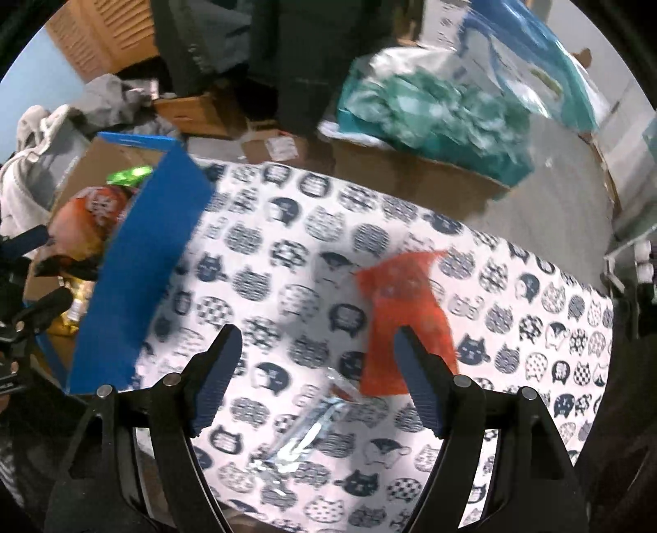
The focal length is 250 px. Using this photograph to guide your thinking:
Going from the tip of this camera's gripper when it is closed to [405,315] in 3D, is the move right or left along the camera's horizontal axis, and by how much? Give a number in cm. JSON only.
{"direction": "right", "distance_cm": 7.4}

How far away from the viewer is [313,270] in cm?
26.8

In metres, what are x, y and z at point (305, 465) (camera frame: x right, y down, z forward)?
(-0.014, 0.212, 0.206)

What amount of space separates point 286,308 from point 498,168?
39.4cm

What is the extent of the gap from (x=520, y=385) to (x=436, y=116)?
1.190 ft

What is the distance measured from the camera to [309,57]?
267 mm

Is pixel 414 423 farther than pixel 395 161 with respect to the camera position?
No

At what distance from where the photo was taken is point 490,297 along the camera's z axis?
23.7 cm

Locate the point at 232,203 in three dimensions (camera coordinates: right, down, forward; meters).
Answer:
(-0.100, -0.073, 0.280)

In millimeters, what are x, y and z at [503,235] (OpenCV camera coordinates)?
(574, -94, 629)

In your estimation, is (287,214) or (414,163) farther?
(414,163)

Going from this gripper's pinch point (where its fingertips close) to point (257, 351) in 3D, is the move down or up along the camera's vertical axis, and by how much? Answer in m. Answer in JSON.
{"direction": "down", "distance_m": 0.053}

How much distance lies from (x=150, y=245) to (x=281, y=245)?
0.147 m

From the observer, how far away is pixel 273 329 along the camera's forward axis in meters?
0.254

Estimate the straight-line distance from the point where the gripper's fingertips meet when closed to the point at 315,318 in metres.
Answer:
0.129

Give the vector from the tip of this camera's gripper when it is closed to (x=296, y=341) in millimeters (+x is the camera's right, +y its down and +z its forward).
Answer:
(-23, 42, 122)

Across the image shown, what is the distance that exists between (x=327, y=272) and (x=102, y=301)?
240mm

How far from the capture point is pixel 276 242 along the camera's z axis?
0.900 feet

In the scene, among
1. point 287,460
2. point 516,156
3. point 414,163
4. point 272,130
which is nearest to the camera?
point 287,460

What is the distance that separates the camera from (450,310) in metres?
0.245

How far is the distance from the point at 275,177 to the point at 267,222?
0.057 meters

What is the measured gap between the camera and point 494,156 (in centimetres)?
28.4

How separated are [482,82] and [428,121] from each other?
0.457ft

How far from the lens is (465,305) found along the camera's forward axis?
0.243 m

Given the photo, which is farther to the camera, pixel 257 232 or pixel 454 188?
pixel 454 188

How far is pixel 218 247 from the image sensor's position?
265 millimetres

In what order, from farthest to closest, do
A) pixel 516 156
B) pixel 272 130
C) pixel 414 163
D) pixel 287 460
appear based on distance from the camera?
pixel 272 130
pixel 414 163
pixel 516 156
pixel 287 460
